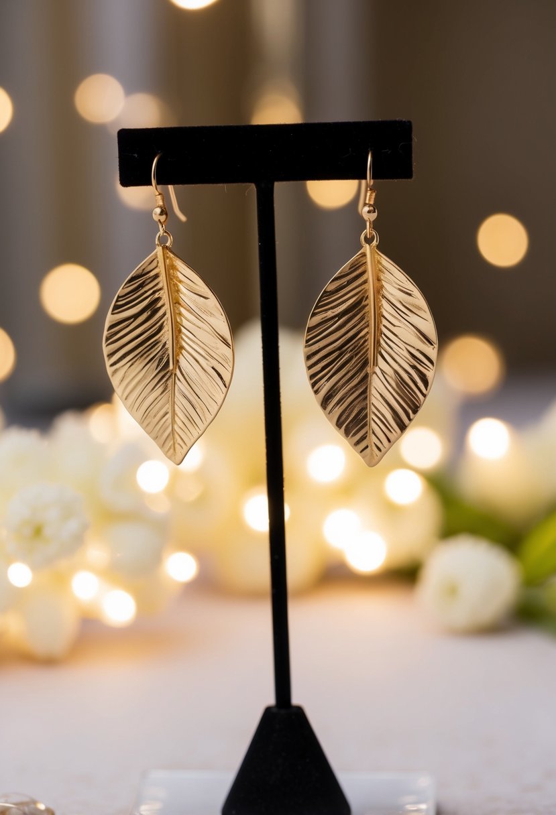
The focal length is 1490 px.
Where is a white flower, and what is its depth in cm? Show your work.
Pixel: (469, 584)
Endpoints: (419, 595), (519, 572)
Size in pixels = √((519 − 419)² + (595 − 572)²) = 103 px
True size ≈ 3.1 cm
Distance = focal length × true size / size in pixels = 1490 × 3.1 / 103 = 44.8 cm
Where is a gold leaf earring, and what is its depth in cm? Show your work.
Pixel: (370, 346)
Endpoints: (370, 153), (370, 466)
Size in pixels = 466 − 153 = 313 px
True size ≈ 6.8 cm
Distance = focal length × true size / size in pixels = 1490 × 6.8 / 313 = 32.4 cm
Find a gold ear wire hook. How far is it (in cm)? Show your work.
Pixel: (367, 197)
Endpoints: (367, 238), (369, 150)
Size in pixels = √((369 − 367)² + (238 − 150)²) = 88 px
True size ≈ 1.9 cm
Distance = focal length × true size / size in pixels = 1490 × 1.9 / 88 = 32.2 cm
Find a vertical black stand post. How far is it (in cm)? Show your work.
Pixel: (273, 433)
Endpoints: (265, 181), (281, 706)
Size in pixels = √((281 − 265)² + (706 − 181)²) = 525 px
True size ≈ 11.7 cm
Distance = focal length × true size / size in pixels = 1490 × 11.7 / 525 = 33.2 cm
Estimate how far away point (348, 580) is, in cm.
51.8
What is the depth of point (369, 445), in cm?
32.6
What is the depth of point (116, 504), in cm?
43.6
